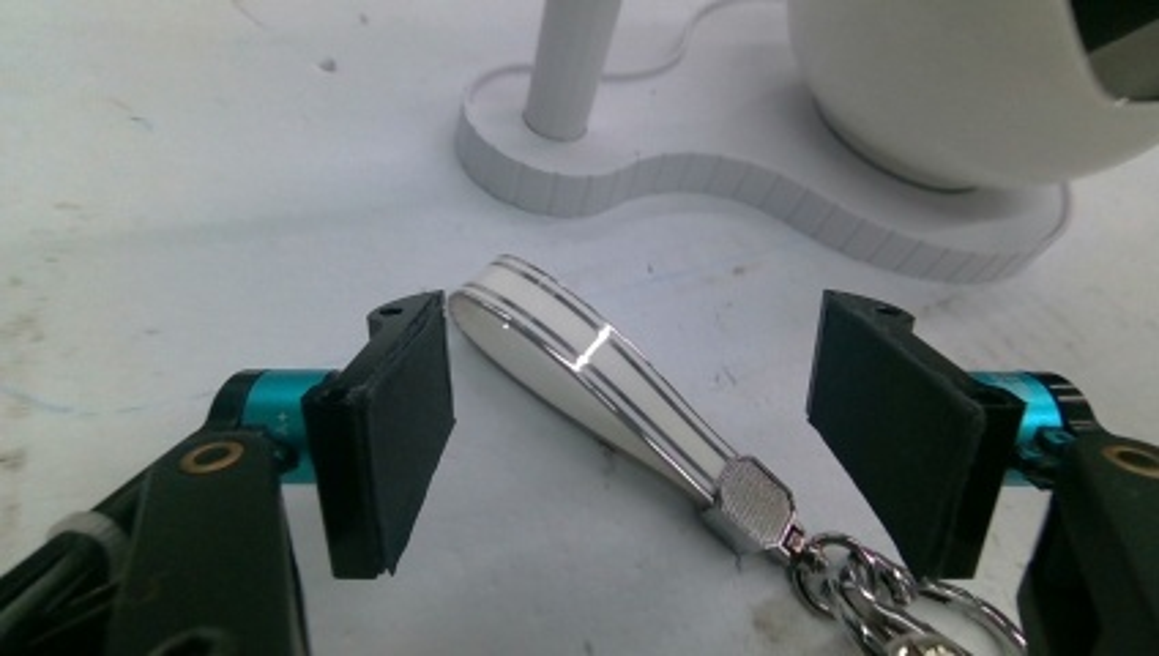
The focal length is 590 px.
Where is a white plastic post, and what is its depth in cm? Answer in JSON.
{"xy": [578, 28], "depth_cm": 15.5}
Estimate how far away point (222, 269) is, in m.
0.140
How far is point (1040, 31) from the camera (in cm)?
14.4
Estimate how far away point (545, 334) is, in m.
0.126
